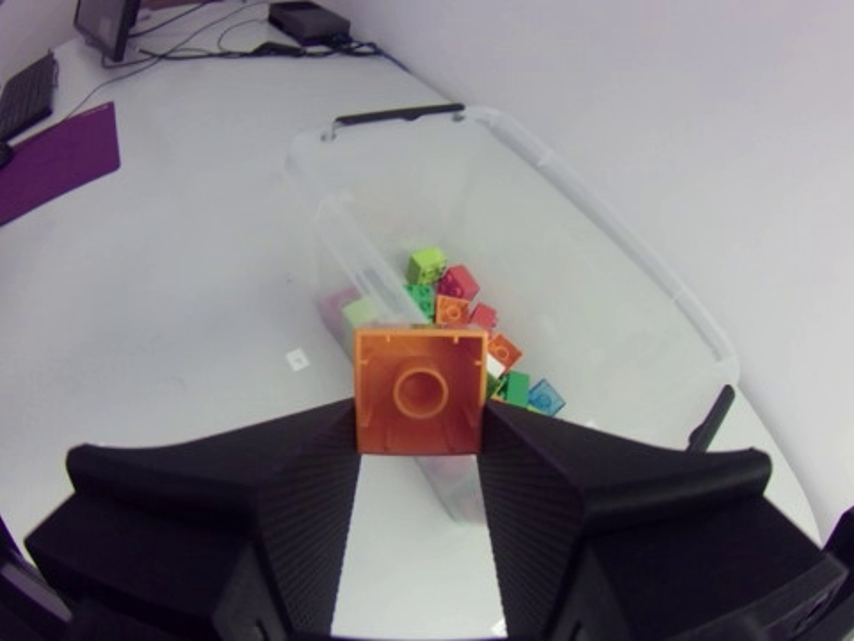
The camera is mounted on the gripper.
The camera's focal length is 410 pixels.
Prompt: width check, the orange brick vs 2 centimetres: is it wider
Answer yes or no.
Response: Yes.

